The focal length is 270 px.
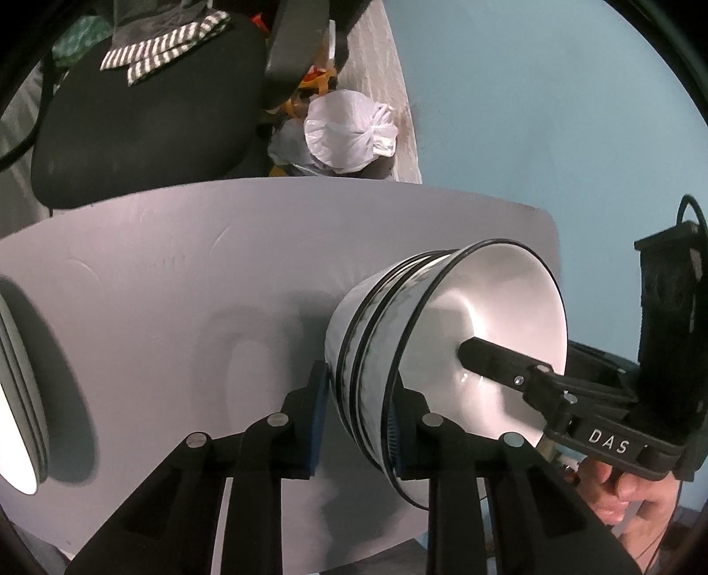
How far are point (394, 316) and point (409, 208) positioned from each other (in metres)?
0.12

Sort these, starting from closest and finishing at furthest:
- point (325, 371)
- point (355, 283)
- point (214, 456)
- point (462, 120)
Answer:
point (214, 456)
point (325, 371)
point (355, 283)
point (462, 120)

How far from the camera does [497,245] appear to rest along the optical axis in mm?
87

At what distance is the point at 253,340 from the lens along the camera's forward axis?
14.5 cm

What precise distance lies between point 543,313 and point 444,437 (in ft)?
0.28

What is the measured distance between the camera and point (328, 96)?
17.88 inches

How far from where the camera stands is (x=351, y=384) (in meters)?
0.09

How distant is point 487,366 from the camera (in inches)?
4.73

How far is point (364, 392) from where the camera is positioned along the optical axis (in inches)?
3.23

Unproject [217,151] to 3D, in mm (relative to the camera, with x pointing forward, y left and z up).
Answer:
(309, 192, 209)

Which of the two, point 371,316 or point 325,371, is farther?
point 325,371

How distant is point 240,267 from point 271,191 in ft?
0.15

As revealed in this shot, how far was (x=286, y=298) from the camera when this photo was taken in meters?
0.15

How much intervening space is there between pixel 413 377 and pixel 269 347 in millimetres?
82

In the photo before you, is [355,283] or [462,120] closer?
[355,283]

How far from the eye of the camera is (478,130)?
1.090ft

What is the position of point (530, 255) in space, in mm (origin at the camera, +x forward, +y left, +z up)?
(93, -72, 17)

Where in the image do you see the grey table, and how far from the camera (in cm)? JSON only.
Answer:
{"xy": [177, 274], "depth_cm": 12.5}
